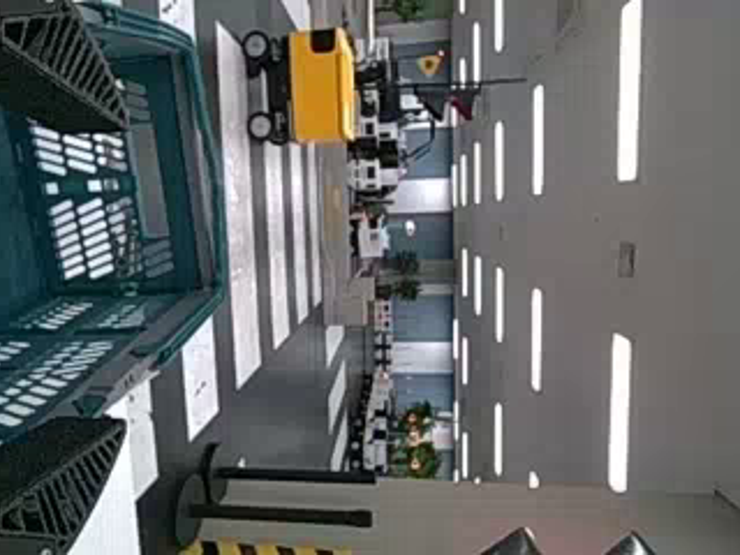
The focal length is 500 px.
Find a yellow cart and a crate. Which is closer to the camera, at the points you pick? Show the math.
Yellow cart: at (306, 61), depth ≈ 333.2 cm
Crate: at (95, 278), depth ≈ 41.1 cm
Comparison: 41.1 < 333.2
Answer: crate
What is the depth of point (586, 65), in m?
4.379
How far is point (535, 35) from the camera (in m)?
5.883
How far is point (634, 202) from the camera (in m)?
3.521
